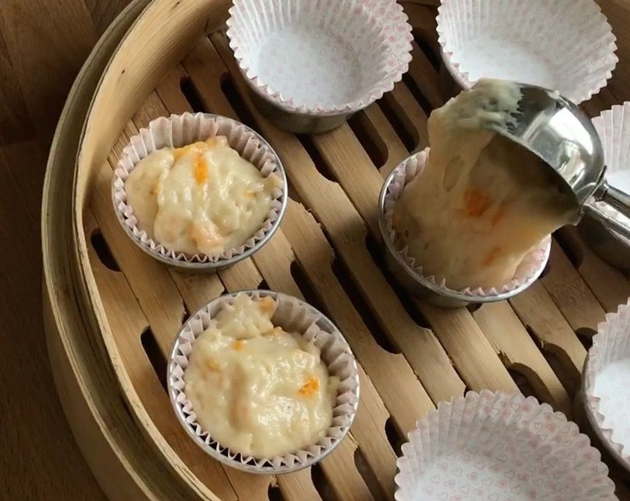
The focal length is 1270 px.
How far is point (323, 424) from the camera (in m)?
0.460
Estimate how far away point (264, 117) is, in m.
0.525
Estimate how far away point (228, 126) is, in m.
0.503
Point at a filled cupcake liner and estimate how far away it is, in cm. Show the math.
Position in the image: (290, 323)
Edge pixels: (168, 379), (358, 383)
Apparent span = sqrt((358 - 168)^2 + (383 - 379)^2) = 190 px
Real span ≈ 7.0 cm
Distance = focal length * real span / apparent span = 1270 * 7.0 / 190 = 46.8 cm
